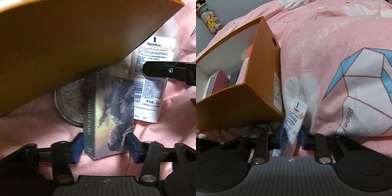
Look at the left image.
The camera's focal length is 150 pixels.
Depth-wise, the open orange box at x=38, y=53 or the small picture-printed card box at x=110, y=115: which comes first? the open orange box
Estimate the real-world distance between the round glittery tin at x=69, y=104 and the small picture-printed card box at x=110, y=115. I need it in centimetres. 5.0 cm
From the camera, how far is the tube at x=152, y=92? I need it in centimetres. 17.3 cm
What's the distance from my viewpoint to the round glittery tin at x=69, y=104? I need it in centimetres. 16.3 cm
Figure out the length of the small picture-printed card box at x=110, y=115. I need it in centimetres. 8.8 cm
